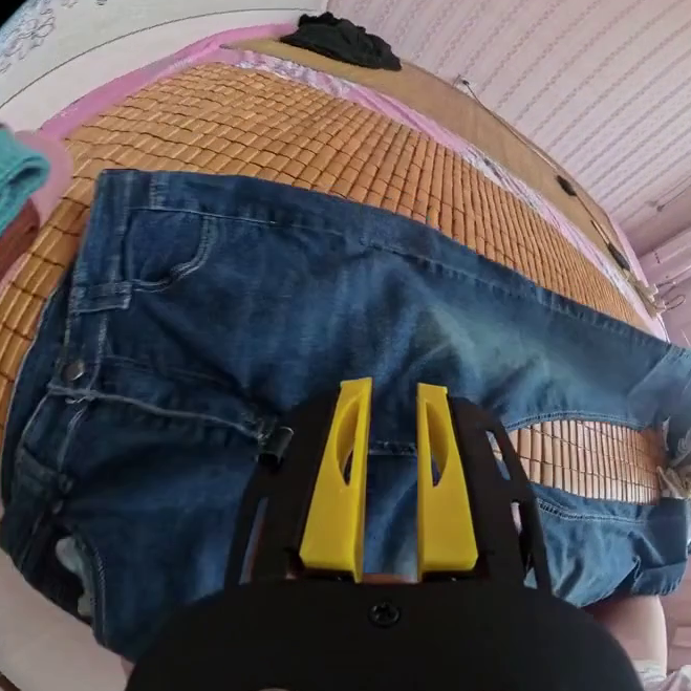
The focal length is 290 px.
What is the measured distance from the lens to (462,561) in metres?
0.05

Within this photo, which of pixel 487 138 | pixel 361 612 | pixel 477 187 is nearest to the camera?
pixel 361 612

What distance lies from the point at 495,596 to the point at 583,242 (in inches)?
47.50

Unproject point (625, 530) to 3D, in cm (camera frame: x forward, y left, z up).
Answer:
(30.5, -50.9, -33.3)

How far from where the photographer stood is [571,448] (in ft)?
1.18

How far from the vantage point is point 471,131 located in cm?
84.0

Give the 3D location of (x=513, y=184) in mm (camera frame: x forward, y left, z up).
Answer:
(740, -488, 516)

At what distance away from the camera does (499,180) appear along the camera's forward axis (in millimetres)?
697

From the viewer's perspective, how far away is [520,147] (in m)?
1.07

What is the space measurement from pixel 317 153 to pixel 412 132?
339mm

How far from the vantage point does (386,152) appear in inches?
20.00

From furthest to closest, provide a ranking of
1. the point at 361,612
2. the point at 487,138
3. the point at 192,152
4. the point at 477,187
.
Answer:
1. the point at 487,138
2. the point at 477,187
3. the point at 192,152
4. the point at 361,612

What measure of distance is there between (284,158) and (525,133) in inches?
71.41

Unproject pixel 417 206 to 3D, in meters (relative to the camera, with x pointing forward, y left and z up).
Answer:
(0.451, -0.112, 0.233)

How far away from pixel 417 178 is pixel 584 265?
641mm

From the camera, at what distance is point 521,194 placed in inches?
28.51

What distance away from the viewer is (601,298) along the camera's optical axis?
2.170 feet

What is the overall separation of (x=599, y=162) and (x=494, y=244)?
72.32 inches

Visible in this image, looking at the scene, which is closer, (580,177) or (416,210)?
(416,210)

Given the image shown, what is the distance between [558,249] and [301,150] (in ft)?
2.27

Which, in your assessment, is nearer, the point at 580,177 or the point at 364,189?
the point at 364,189

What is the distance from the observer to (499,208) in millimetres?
594

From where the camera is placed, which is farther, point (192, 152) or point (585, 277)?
point (585, 277)
